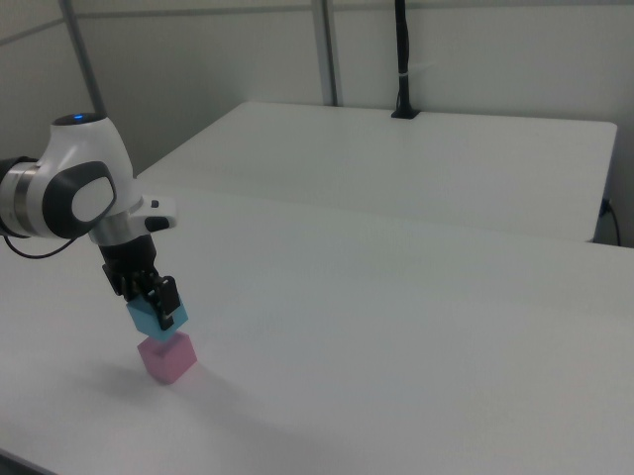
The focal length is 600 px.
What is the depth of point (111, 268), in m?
0.885
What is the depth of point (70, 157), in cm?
74.7
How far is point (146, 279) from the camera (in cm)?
89.9
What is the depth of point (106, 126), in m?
0.789
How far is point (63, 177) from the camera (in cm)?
72.6
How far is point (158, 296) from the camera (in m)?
0.900
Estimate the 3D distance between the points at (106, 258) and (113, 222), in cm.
7.4
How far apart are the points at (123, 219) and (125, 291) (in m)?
0.158
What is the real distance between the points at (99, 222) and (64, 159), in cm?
11.5
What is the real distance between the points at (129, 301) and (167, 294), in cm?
11.0
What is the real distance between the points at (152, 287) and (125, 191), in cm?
16.8
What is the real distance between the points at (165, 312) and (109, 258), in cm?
11.6
